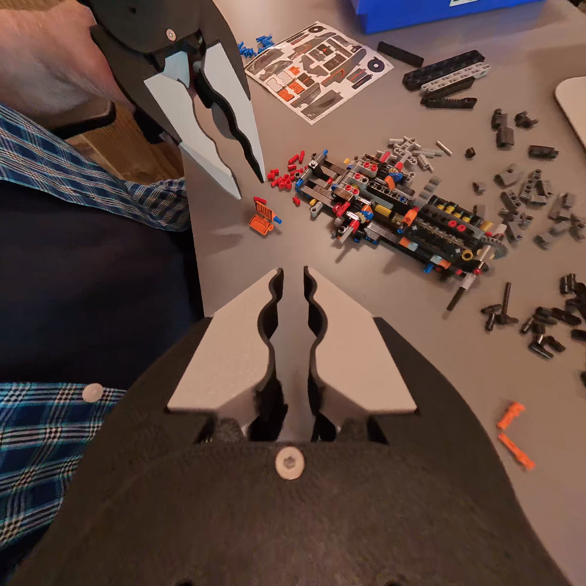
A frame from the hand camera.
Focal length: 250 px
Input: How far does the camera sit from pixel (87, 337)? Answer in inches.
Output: Estimated at 6.7 inches.
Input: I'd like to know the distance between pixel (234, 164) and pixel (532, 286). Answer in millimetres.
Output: It comes to 339 millimetres.
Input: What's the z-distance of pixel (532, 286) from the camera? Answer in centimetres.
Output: Pixel (532, 286) sits about 22.5 centimetres away.
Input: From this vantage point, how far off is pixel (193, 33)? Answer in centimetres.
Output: Somewhere near 17.8 centimetres.
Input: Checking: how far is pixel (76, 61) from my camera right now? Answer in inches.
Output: Somewhere near 7.7 inches.
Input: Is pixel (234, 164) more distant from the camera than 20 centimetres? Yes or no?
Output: Yes.
